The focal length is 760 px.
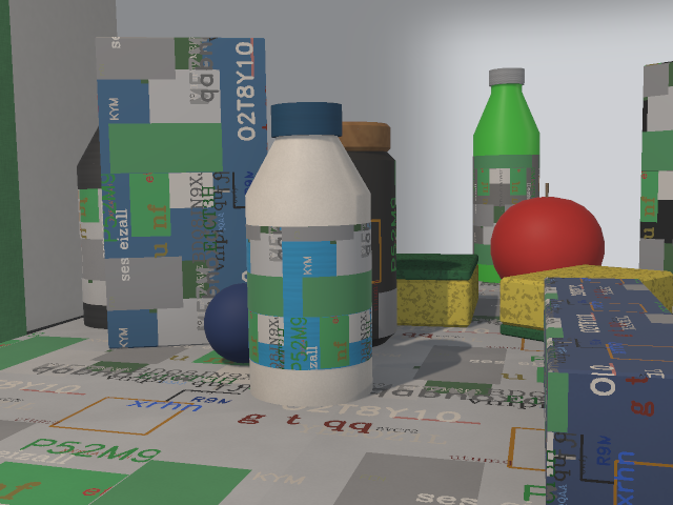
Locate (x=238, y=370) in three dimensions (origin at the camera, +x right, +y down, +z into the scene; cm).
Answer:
(-4.7, 5.7, 36.4)

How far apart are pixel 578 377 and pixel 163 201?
27.1 cm

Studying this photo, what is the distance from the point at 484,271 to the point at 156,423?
428 mm

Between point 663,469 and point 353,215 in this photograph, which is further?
point 353,215

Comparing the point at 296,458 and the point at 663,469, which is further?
the point at 296,458

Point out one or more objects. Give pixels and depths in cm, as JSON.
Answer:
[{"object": "sponge", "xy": [436, 289], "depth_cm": 46.3}, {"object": "bottle", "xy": [309, 264], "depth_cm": 30.0}, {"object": "box", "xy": [631, 401], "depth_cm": 19.5}]

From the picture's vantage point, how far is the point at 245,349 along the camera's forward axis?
363 mm

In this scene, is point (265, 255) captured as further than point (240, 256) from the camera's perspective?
No

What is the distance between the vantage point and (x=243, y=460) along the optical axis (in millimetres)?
247

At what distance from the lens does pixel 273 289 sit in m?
0.30

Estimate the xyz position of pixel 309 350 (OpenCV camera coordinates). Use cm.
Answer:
(-1.1, 3.9, 30.3)

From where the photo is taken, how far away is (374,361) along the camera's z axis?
1.248ft

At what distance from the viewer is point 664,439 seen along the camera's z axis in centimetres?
19.4

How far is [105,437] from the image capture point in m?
0.27

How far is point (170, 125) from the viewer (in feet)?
1.34

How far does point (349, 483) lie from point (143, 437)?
85mm

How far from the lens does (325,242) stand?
0.984ft

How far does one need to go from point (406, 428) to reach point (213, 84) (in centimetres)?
22.3
